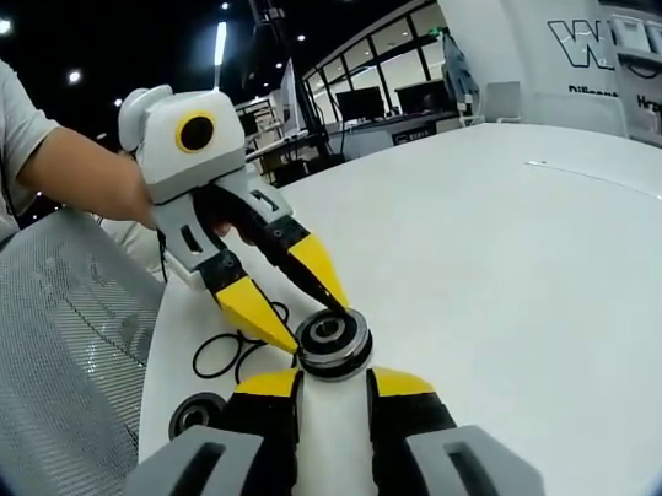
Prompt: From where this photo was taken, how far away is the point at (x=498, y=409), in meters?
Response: 0.078

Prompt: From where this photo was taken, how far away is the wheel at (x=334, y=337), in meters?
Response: 0.128

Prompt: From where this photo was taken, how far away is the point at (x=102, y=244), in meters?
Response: 0.235

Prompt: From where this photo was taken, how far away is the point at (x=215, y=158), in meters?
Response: 0.157

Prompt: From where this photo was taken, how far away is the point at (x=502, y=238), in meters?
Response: 0.187

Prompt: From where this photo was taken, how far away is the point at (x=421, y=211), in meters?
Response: 0.279

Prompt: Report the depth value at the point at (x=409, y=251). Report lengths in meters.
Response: 0.216

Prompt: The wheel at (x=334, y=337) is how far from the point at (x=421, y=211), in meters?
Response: 0.201

